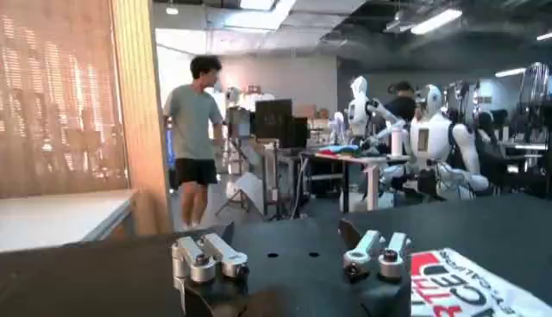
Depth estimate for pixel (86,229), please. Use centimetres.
roughly 67.7 cm
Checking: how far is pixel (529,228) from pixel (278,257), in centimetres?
roughly 52.9 cm
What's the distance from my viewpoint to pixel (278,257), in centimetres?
roughly 50.1 cm
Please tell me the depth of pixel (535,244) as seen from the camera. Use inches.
roughly 20.1 in
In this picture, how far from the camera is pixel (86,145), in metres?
roughly 1.243 m
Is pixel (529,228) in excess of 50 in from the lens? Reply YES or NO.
NO
